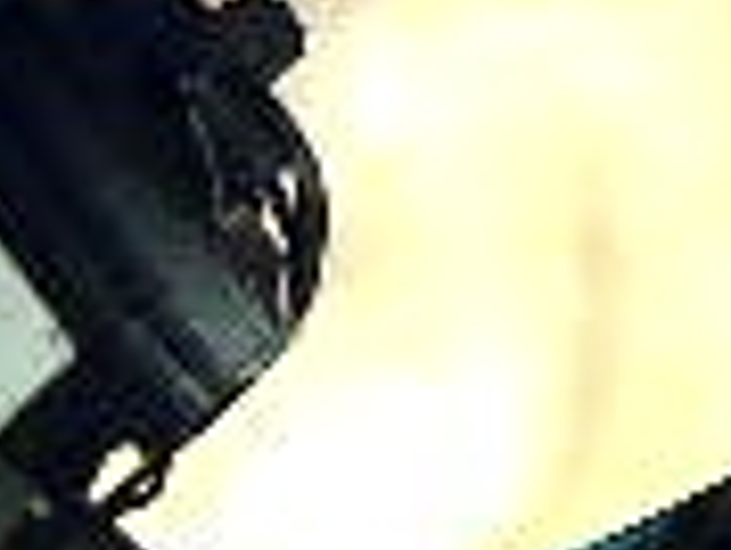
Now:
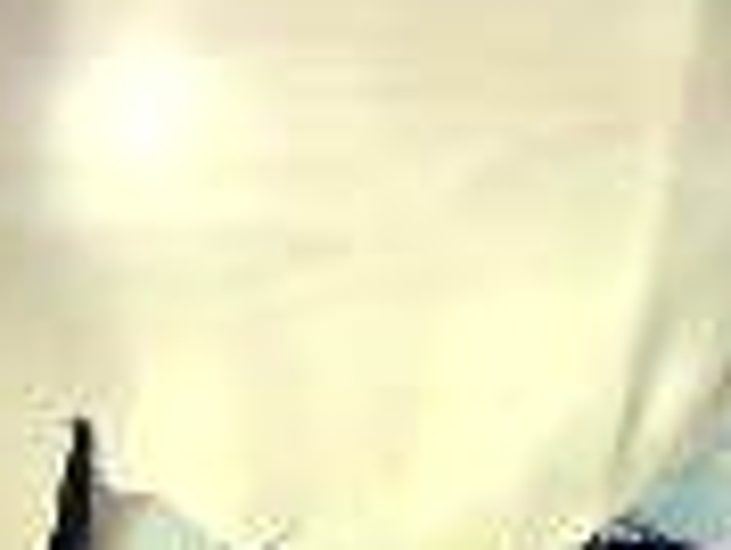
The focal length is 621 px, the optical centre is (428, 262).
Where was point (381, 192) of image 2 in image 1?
out of view
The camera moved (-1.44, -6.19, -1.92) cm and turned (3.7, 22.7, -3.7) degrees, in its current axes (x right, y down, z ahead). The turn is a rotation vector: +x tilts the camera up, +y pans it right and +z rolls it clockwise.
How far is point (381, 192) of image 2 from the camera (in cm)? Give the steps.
In image 1: out of view, so can't triangulate
Depth ≈ 16.1 cm
